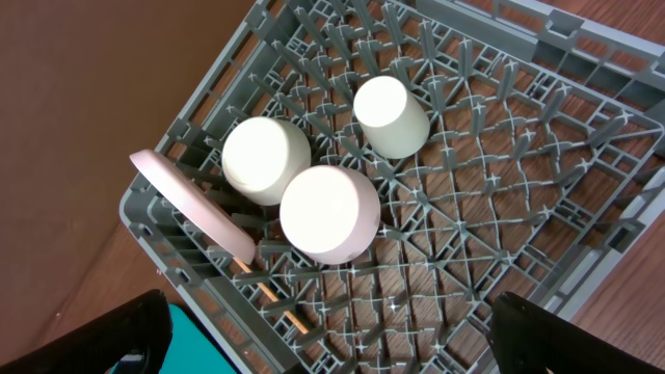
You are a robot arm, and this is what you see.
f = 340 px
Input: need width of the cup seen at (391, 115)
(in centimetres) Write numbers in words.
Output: Six centimetres
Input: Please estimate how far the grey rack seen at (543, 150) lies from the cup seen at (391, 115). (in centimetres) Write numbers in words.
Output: Eighteen centimetres
